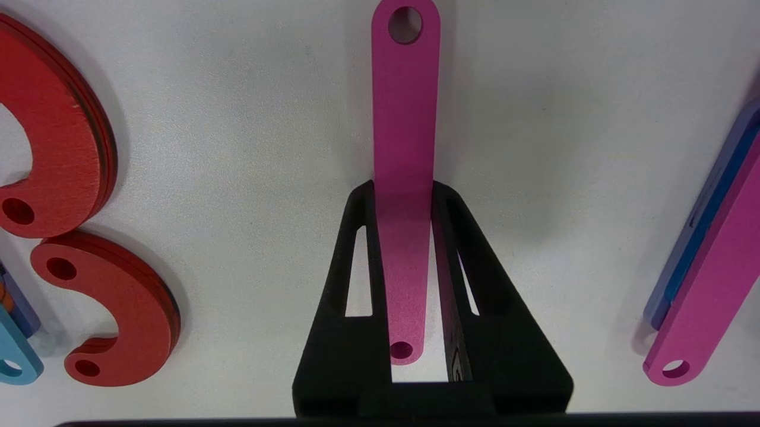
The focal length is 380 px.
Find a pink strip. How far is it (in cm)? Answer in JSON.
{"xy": [405, 63], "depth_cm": 9.3}
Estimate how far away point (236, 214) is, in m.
0.127
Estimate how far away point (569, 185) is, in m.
0.119
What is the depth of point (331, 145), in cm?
11.5
